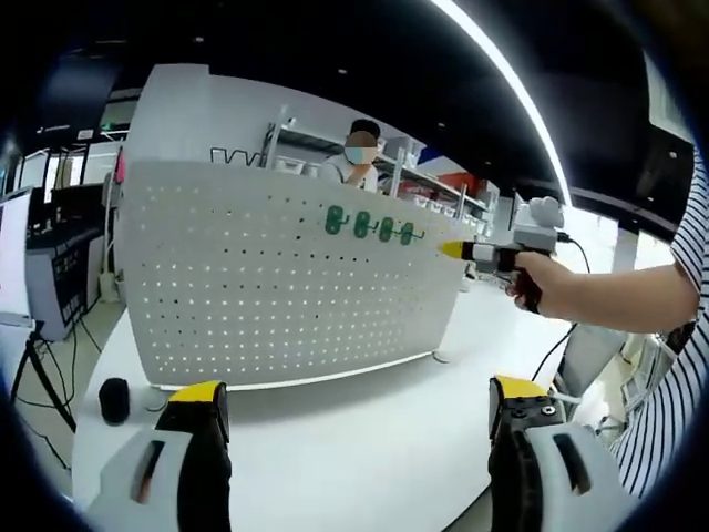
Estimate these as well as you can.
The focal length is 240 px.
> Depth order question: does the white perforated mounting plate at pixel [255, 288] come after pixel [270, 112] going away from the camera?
nope
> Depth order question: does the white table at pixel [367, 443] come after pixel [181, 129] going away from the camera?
nope
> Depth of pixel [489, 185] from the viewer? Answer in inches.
171.7 inches
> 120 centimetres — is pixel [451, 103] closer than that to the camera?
nope
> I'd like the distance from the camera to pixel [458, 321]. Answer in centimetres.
90.2 centimetres
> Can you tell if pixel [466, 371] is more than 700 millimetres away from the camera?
nope
